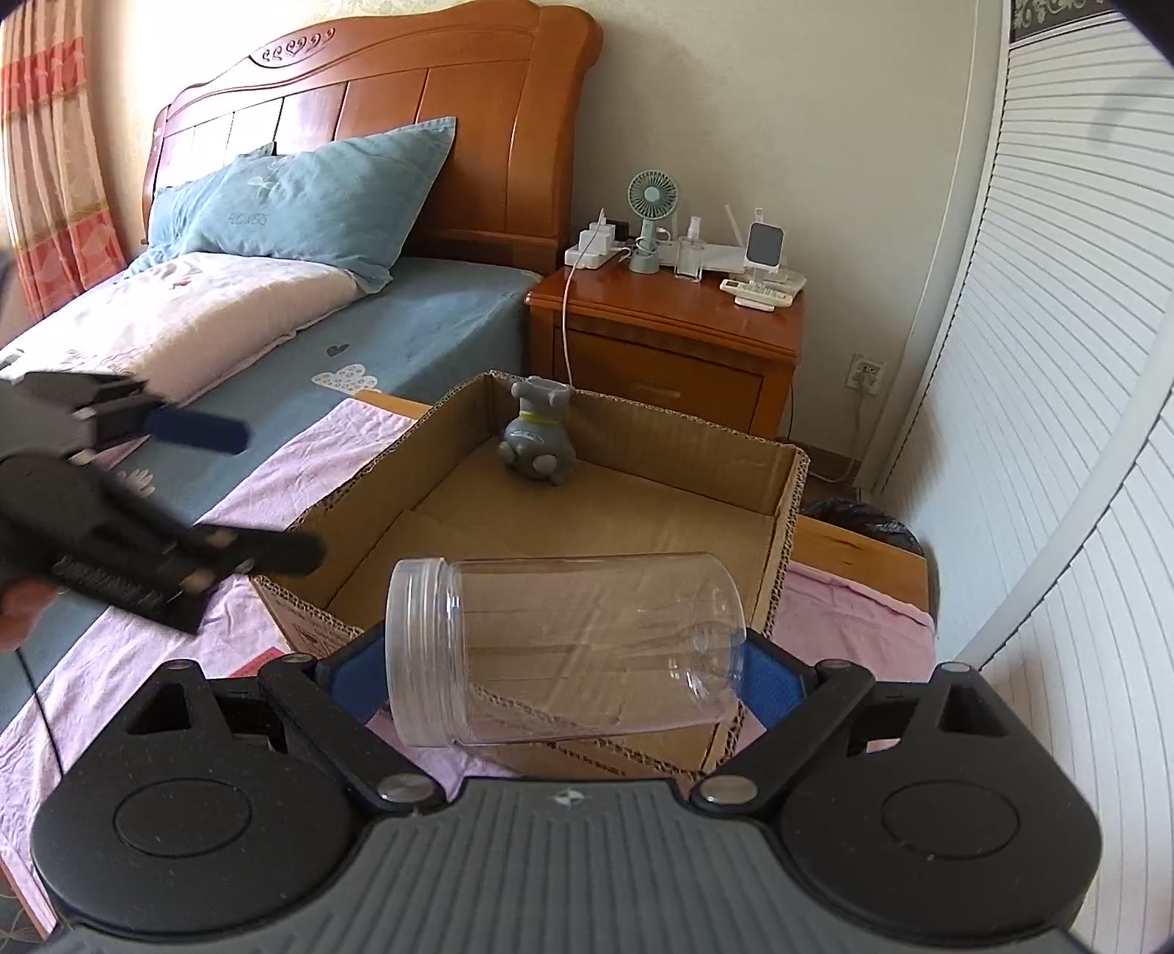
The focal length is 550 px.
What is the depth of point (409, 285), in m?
0.977
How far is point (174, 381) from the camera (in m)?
0.617
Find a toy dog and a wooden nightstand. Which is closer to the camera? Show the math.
Toy dog: pixel (536, 441), depth: about 37.7 cm
Wooden nightstand: pixel (661, 323), depth: about 84.8 cm
Compare the depths: 37.7 < 84.8
Answer: toy dog
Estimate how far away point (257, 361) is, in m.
0.759
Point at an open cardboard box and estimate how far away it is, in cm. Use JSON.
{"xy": [682, 448], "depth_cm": 38.9}
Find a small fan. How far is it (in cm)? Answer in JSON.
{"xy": [650, 213], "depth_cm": 94.2}
